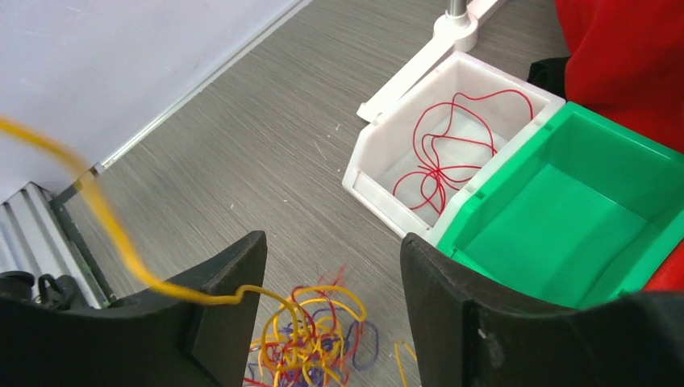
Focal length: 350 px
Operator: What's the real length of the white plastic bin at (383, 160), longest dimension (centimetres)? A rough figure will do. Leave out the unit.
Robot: 18
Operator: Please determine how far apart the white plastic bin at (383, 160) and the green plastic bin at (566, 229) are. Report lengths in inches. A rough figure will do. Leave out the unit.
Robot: 7
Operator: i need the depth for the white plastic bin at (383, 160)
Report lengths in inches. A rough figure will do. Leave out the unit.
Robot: 15
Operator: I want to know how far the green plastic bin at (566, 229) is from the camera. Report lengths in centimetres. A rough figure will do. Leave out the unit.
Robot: 33
